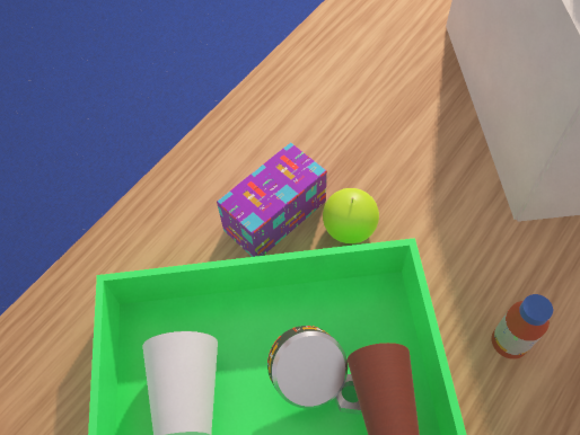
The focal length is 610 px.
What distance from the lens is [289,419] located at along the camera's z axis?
69.6 cm

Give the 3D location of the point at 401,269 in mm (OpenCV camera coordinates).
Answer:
(141, 66, 781)

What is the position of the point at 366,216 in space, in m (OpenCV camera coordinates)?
(0.094, -0.001, 0.764)

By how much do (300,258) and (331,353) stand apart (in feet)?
0.39

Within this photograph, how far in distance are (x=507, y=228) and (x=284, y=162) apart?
306mm

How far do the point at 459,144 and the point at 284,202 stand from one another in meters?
0.30

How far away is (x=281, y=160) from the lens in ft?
2.60

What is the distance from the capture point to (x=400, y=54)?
38.79 inches

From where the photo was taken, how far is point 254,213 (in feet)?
2.47

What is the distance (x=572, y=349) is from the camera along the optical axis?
733 mm

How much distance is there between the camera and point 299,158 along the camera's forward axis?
2.602ft

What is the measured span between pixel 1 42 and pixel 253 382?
185.2 cm

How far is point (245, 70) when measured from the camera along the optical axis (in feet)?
6.46

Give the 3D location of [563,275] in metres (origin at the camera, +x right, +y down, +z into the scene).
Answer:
(0.342, 0.073, 0.781)

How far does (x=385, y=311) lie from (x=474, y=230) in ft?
0.56

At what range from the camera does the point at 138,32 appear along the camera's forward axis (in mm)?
2080

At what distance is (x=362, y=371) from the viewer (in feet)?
2.10
